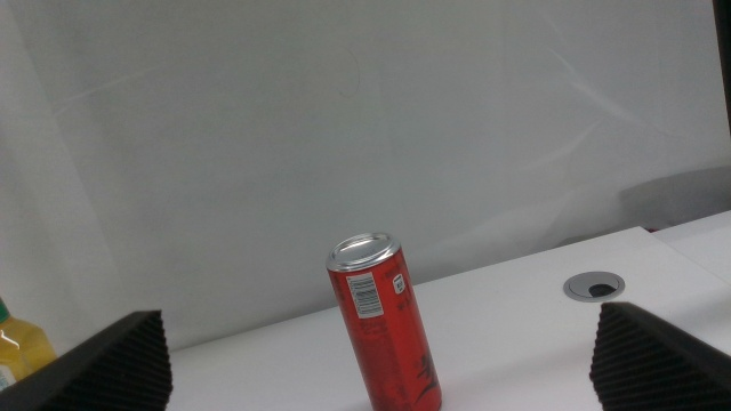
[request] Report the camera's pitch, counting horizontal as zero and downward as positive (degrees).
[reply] About 16 deg
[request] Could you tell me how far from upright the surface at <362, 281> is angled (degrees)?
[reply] About 1 deg
